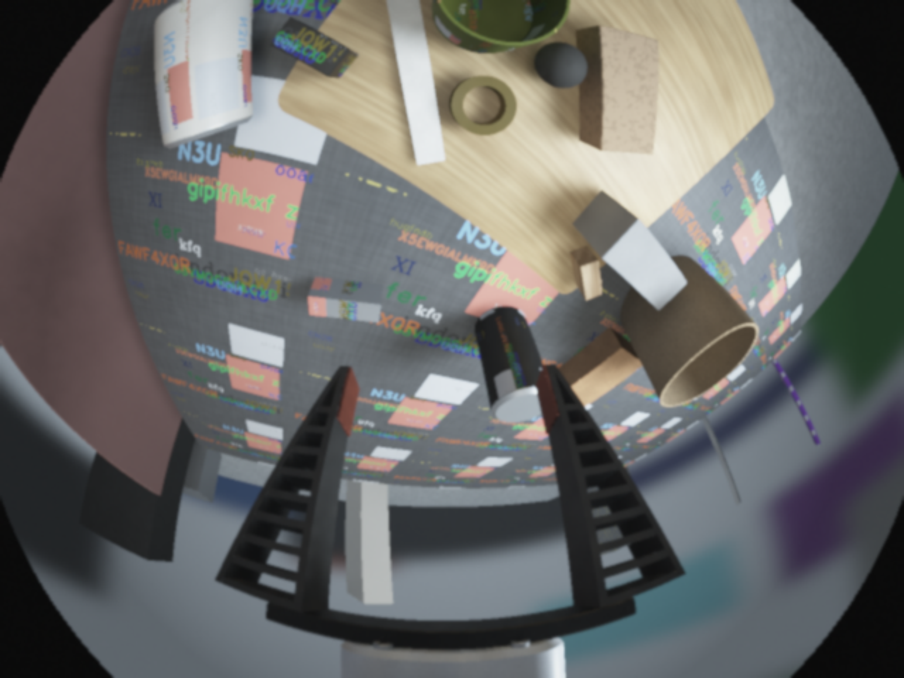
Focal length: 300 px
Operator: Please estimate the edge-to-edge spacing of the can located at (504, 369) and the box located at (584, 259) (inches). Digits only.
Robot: 2.9
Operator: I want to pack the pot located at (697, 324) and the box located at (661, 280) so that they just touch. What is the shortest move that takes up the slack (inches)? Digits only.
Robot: 0.4
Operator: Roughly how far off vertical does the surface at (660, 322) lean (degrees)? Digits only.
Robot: 2
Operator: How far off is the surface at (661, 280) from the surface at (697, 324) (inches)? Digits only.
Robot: 2.6
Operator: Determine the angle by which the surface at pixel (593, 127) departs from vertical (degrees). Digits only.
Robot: 0
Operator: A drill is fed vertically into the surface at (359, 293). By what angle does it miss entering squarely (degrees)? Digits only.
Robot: 90
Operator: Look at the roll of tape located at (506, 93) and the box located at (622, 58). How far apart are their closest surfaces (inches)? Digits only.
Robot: 2.4
